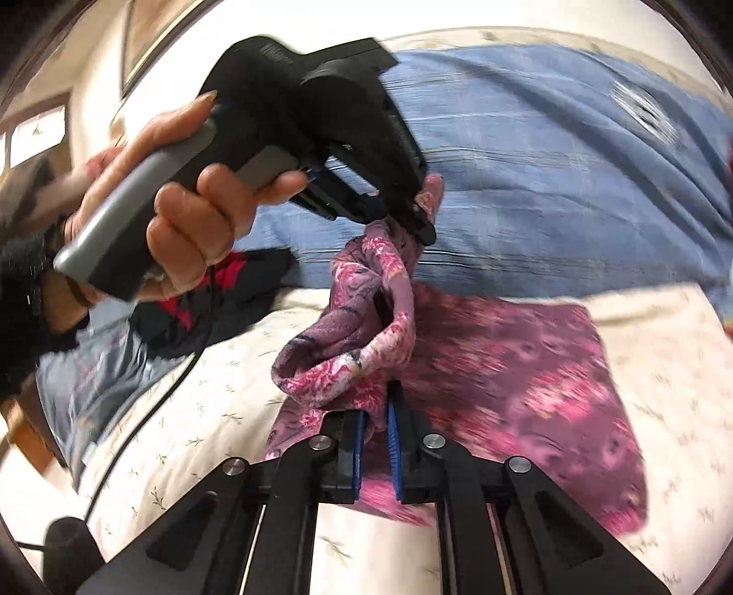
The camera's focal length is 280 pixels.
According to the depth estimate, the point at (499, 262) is 34.7 centimetres from the camera.
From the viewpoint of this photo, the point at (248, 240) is 50.1 centimetres away.
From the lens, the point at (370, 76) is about 8.5 centimetres away.
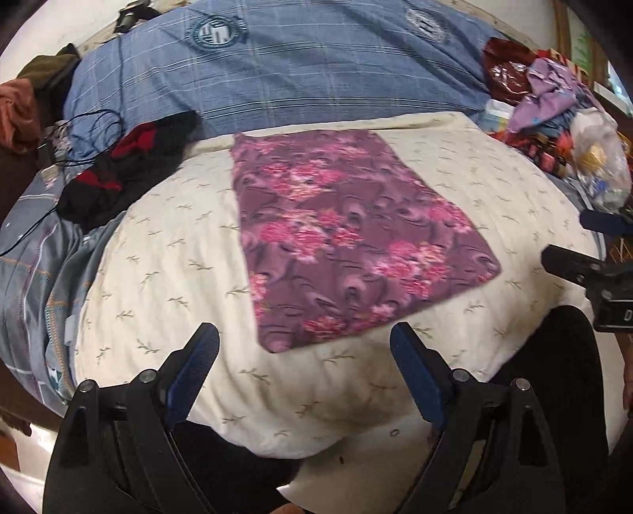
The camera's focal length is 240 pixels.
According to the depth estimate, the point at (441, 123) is 47.7 centimetres from the camera.
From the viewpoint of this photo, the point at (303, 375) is 16.3 centimetres away.
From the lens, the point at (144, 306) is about 19.9 centimetres away.
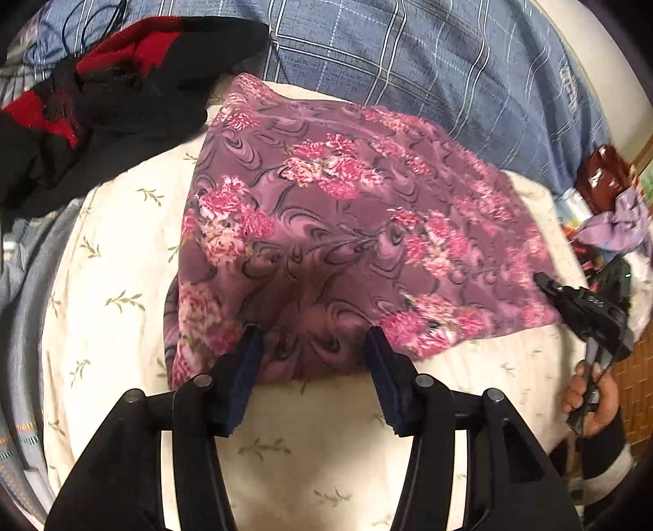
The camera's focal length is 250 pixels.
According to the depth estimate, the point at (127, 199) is 13.2 centimetres from the camera.
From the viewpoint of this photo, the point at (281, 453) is 9.5 centimetres away.
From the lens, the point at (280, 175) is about 15.2 centimetres away.
